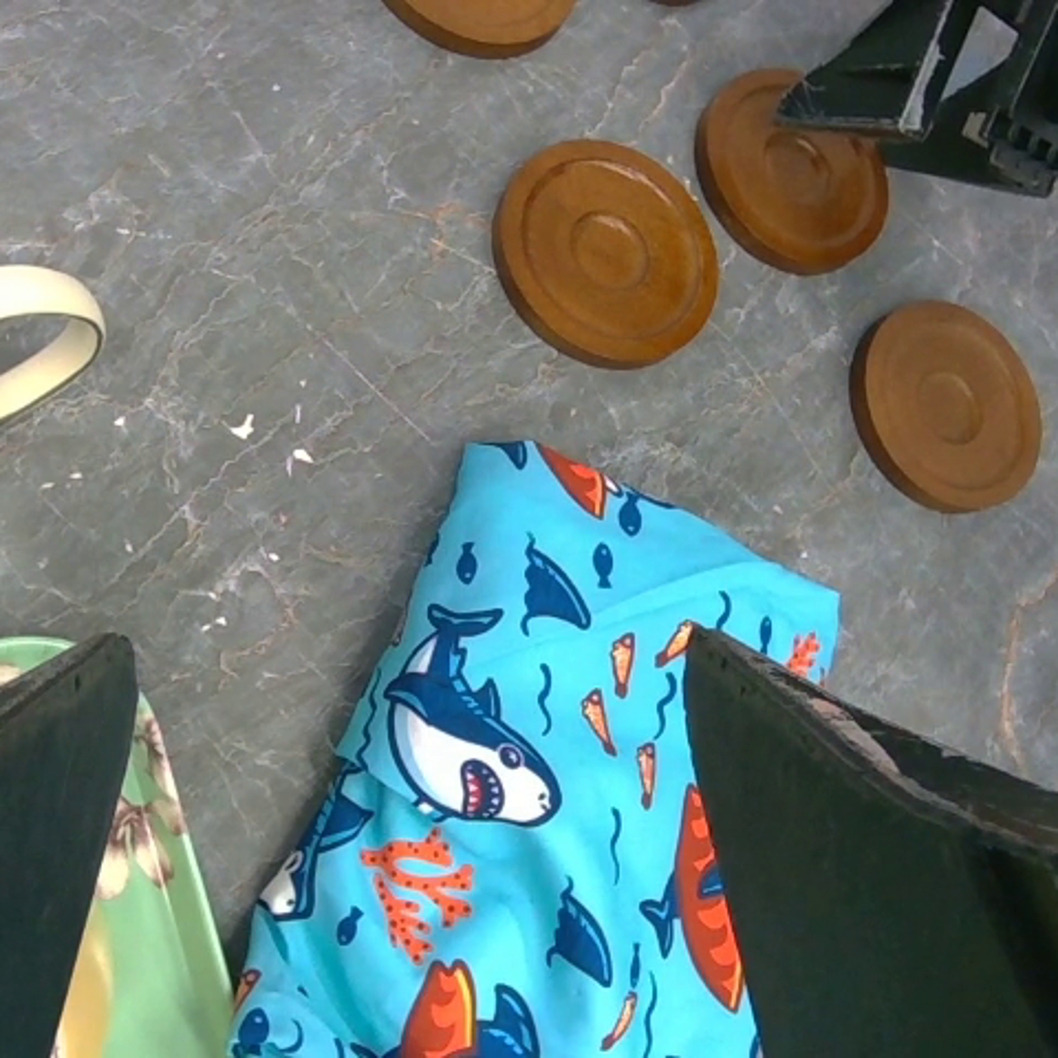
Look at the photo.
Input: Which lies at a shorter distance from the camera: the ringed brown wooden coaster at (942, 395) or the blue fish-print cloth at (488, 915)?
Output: blue fish-print cloth
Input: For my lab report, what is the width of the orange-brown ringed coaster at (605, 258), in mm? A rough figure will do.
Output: 107
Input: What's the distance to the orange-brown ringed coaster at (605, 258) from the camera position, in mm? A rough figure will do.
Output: 432
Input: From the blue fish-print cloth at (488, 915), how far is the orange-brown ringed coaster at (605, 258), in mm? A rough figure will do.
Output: 284
